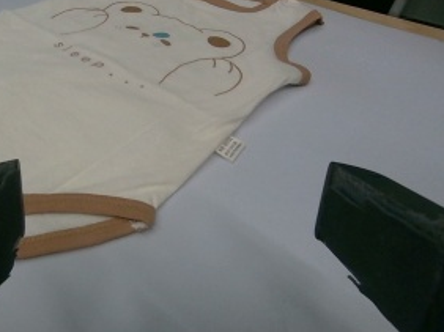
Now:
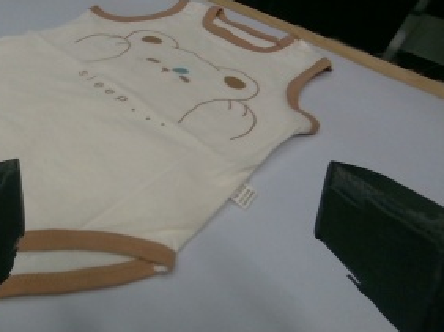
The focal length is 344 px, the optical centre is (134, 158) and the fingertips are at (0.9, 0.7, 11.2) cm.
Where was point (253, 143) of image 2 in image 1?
[240, 97]
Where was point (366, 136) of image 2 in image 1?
[361, 82]
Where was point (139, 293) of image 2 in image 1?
[115, 252]
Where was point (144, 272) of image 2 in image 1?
[121, 231]
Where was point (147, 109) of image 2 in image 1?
[125, 73]
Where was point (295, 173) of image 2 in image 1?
[285, 123]
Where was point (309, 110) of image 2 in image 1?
[299, 62]
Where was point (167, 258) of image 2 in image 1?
[146, 215]
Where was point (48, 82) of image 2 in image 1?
[21, 56]
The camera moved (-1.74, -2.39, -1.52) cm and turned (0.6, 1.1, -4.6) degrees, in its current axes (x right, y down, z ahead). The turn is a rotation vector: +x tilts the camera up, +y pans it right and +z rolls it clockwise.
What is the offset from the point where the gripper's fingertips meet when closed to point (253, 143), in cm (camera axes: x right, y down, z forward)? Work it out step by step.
In image 1: (240, 97)
Lens distortion: small
With the camera's turn undone = (240, 97) rotated by (-0.6, -1.1, 4.6) degrees = (237, 109)
Parallax in y = 109 - 143 = -34 px
Pixels from centre = 109 - 158 = -49 px
Depth = (focal length × move down - pixels from centre × move ahead) / parallax = (344 × (-2.39) - (-49) × (-1.52)) / (-34) = (-822.16 - 74.48) / (-34) = -896.64 / (-34) = 26.4 cm
Right of the camera = (x - centre x) × depth / focal length = (253 - 134) × 26.4 / 344 = 9.1 cm
Down from the camera = (y - centre y) × depth / focal length = (143 - 158) × 26.4 / 344 = -1.2 cm
From the fingertips = (right, down, depth) - fingertips = (9.1, -1.2, 26.4) - (0.9, 0.7, 11.2) = (8.2, -1.9, 15.2) cm
Would the fingertips close on that exact spot? no
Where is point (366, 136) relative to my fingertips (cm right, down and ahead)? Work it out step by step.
In image 1: (361, 82)
Lens distortion: small
With the camera's turn undone = (361, 82) rotated by (-0.6, -1.1, 4.6) degrees = (356, 105)
Parallax in y = 105 - 136 = -31 px
Pixels from centre = 105 - 158 = -53 px
Depth = (focal length × move down - pixels from centre × move ahead) / parallax = (344 × (-2.39) - (-53) × (-1.52)) / (-31) = (-822.16 - 80.56) / (-31) = -902.72 / (-31) = 29.1 cm
Right of the camera ≈ 19.8 cm
Down from the camera ≈ -1.9 cm
From the fingertips = (right, down, depth) - fingertips = (19.8, -1.9, 29.1) - (0.9, 0.7, 11.2) = (18.9, -2.6, 17.9) cm
Would the fingertips close on that exact spot? no
